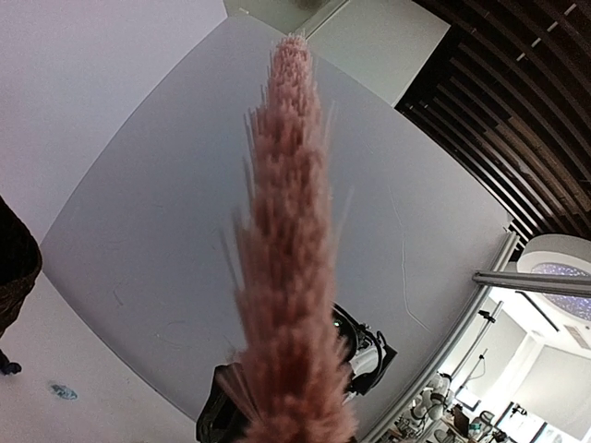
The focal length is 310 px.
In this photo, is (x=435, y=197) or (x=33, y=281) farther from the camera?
(x=435, y=197)

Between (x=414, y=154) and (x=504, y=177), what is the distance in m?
2.00

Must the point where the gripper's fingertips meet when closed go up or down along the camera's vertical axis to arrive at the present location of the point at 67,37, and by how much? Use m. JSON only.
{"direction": "up", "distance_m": 0.401}

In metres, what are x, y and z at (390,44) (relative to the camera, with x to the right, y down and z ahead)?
(0.557, -0.926, 1.465)

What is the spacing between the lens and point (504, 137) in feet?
6.02

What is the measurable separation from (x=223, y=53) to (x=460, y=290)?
92.8cm

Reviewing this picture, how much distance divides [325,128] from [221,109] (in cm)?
27.9

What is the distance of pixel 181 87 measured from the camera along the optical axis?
0.80 meters

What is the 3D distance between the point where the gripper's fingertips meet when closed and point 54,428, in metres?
0.55

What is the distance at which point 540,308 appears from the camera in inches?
122.17

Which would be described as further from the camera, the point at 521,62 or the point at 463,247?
the point at 521,62

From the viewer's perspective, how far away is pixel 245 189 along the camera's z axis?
2.500 ft

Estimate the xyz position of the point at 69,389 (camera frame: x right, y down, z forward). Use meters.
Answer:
(-0.418, 0.333, 0.442)

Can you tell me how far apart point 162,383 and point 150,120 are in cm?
70.6

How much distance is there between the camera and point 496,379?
10.235 feet

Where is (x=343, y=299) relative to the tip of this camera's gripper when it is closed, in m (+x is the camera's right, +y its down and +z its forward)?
(0.138, 0.147, 0.639)

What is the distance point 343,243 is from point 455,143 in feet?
6.95

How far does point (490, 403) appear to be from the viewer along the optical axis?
10.094ft

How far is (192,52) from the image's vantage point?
0.81 metres

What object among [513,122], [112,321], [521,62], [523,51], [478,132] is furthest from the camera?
[478,132]

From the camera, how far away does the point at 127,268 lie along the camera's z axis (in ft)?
2.42

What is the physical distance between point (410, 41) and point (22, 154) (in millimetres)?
1791

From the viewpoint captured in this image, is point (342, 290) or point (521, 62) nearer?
point (342, 290)

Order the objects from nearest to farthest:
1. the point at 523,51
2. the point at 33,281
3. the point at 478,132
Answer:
the point at 33,281
the point at 523,51
the point at 478,132

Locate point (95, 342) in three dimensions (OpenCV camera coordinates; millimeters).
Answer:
(-477, 316, 642)

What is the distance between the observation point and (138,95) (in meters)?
0.76

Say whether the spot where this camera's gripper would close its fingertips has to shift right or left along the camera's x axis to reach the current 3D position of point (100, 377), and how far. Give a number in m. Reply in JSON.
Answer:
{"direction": "left", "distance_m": 0.412}
